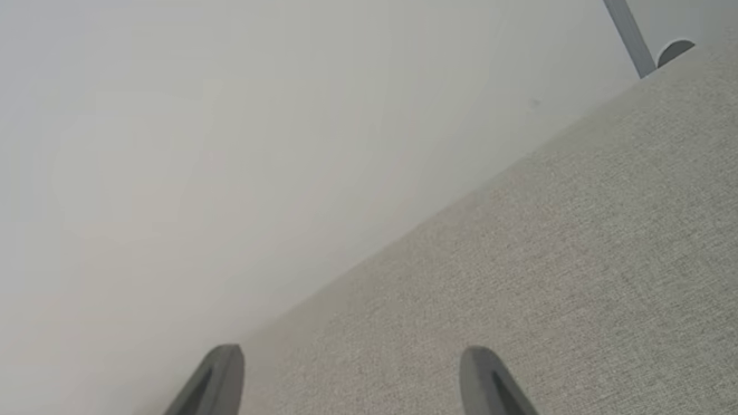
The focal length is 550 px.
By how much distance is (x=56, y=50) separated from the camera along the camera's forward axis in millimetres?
590

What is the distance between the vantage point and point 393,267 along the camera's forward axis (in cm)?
42.3

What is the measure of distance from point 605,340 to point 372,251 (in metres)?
0.469

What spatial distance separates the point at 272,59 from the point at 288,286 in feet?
0.941

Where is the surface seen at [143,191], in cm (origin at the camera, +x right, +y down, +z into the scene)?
(-27.2, -1.9, 66.1)

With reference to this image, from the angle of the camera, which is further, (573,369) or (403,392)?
(403,392)

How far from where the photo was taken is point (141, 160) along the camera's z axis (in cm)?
64.5

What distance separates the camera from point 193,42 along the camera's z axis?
59.2 cm

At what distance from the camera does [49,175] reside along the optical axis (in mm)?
651

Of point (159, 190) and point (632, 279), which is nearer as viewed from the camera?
point (632, 279)

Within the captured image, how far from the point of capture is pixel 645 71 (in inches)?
24.61

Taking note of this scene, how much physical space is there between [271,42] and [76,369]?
1.839ft

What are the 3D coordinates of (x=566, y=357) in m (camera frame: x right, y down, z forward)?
(0.089, 0.068, 0.248)

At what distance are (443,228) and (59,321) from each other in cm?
60.0

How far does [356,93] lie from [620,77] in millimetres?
280

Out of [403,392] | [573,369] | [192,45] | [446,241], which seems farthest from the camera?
[192,45]

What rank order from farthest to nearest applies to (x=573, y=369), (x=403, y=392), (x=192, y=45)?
(x=192, y=45)
(x=403, y=392)
(x=573, y=369)

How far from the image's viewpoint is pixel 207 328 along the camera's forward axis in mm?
749

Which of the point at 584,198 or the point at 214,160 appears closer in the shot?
the point at 584,198

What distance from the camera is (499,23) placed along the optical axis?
0.592 m

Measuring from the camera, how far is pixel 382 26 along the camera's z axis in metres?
0.590

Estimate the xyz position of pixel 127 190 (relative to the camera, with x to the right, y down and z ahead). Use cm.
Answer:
(-29.1, -2.1, 66.1)

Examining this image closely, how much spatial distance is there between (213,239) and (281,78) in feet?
0.724
